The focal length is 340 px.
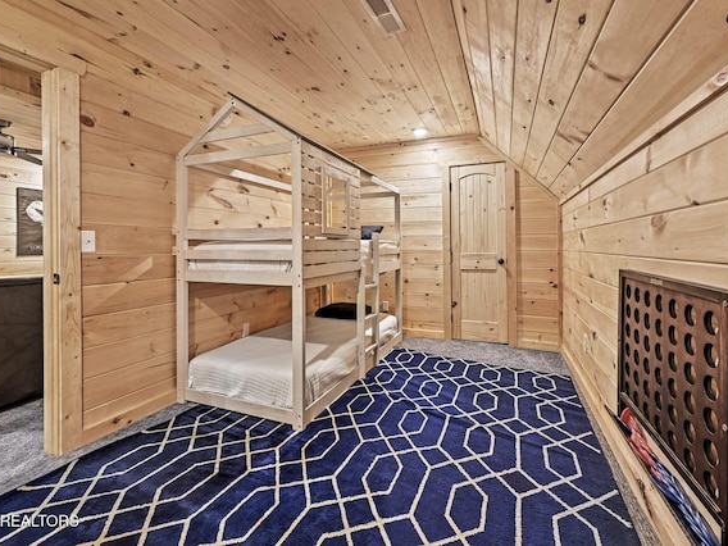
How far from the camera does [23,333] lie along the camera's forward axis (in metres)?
2.36

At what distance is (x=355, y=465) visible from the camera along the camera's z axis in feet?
5.49

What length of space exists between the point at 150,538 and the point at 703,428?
1.84m

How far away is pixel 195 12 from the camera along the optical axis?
177cm

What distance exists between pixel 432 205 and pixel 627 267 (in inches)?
101

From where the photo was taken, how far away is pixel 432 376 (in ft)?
9.30

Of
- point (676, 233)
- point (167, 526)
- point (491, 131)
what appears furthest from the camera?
point (491, 131)

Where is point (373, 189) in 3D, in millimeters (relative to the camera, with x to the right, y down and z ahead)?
(130, -1066, 4342)

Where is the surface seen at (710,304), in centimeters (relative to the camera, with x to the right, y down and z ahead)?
(95, 9, 91)

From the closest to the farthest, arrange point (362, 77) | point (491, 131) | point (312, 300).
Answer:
point (362, 77), point (491, 131), point (312, 300)

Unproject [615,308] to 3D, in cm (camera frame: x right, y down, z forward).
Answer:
(134, 19, 178)

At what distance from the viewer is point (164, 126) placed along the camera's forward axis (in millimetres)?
2343

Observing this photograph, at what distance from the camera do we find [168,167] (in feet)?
7.75

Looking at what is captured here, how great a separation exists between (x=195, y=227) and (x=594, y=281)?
280 centimetres

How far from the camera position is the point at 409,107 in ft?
9.92

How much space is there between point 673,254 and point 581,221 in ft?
4.90

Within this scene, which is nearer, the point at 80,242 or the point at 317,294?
the point at 80,242

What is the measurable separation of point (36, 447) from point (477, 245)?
381 cm

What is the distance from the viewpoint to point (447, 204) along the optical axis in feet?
12.8

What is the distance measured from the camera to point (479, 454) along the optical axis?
5.75 feet

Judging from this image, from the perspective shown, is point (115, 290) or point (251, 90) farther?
point (251, 90)

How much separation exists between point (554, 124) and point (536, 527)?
203cm

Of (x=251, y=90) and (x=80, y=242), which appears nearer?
(x=80, y=242)
